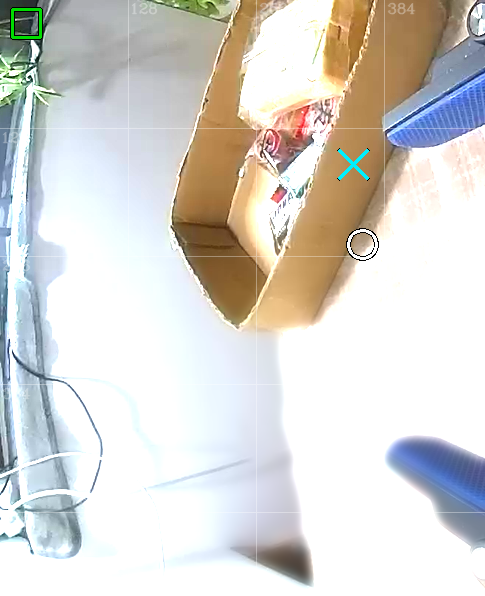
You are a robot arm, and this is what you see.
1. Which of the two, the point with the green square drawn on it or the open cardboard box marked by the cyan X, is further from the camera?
The point with the green square drawn on it
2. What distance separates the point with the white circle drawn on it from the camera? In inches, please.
11.6in
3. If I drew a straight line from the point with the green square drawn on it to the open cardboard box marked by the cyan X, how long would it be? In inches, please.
71.6in
